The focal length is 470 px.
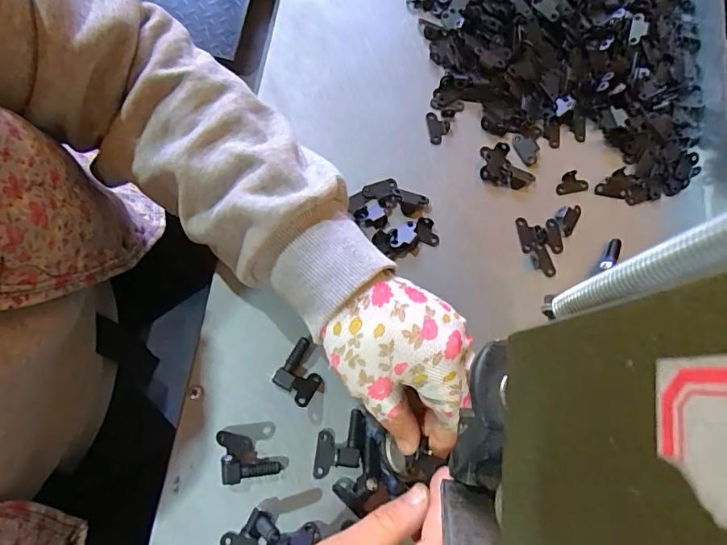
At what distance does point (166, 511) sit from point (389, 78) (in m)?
0.364

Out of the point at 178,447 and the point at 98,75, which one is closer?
the point at 98,75

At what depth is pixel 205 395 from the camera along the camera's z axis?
0.312 m

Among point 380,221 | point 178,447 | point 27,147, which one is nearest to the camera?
point 27,147

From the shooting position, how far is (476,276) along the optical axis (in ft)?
1.169

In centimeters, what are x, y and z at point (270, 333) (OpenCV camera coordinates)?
(-6.5, 4.3, 32.8)

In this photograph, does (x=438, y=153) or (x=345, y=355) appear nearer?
(x=345, y=355)

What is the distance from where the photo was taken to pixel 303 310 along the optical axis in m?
0.268

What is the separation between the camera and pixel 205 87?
10.96 inches

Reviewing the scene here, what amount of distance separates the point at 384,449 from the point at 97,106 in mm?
277

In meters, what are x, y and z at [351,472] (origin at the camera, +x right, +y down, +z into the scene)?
(-0.008, 0.132, 0.310)

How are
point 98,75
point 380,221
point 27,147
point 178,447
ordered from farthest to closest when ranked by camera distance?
point 380,221
point 178,447
point 98,75
point 27,147

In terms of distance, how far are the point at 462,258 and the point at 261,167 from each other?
6.72 inches

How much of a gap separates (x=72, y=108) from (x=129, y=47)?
1.91 inches

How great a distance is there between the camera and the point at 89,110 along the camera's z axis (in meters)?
0.281

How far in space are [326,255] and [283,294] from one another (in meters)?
0.036

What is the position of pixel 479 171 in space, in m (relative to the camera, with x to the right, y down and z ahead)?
(0.095, -0.083, 0.384)

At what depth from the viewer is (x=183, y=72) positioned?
0.904 feet

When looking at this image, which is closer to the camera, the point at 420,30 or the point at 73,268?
the point at 73,268

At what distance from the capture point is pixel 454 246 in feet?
1.192

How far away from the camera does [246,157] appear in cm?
26.9

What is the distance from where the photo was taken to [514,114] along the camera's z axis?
398mm

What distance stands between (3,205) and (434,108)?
0.309m
